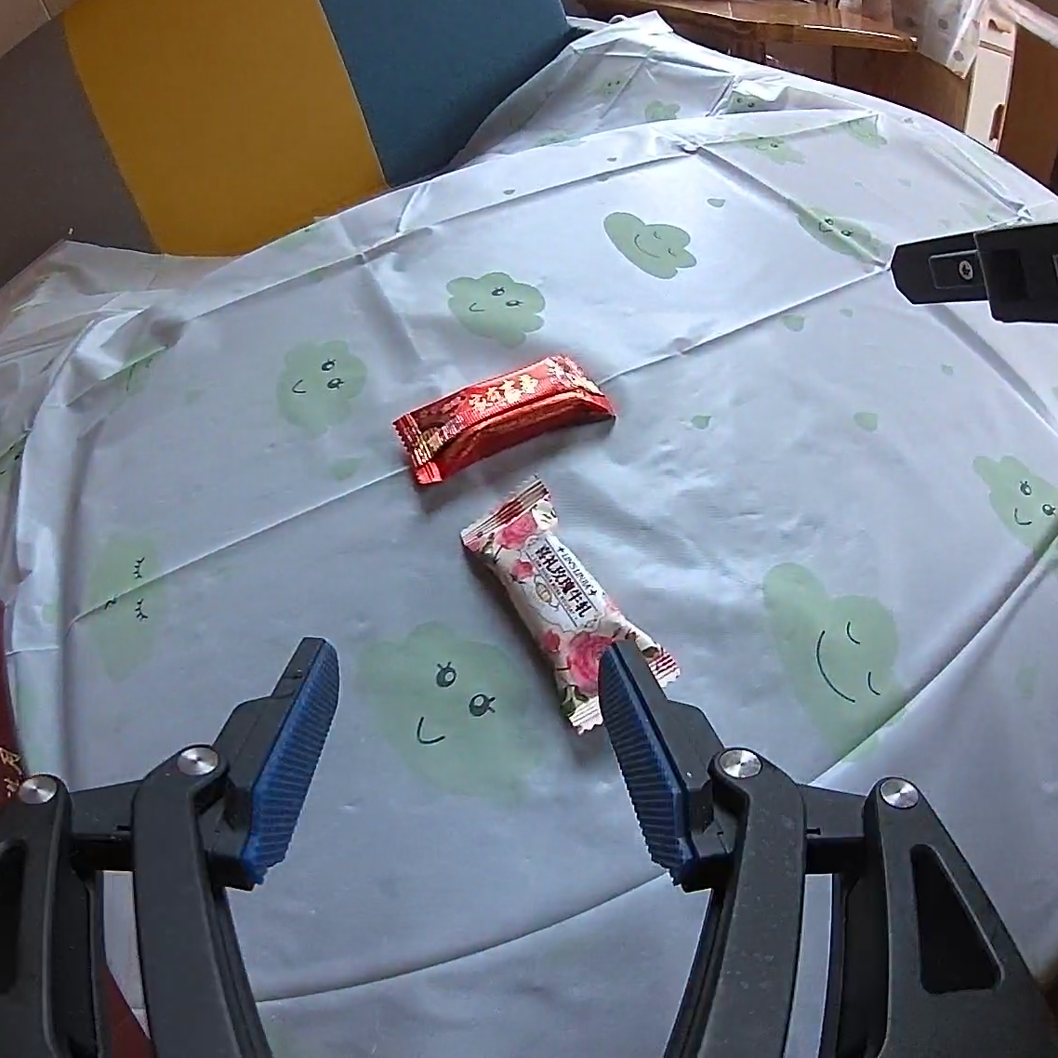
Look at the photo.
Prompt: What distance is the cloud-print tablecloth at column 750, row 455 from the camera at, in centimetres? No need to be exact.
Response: That's 19 centimetres.

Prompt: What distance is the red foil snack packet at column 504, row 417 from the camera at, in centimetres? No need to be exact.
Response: That's 21 centimetres.

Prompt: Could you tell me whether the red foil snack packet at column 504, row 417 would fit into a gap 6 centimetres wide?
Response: Yes

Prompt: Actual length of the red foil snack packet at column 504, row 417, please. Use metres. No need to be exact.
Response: Somewhere around 0.08 metres.

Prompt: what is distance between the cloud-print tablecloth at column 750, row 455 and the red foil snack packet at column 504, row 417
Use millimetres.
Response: 94 millimetres or so.

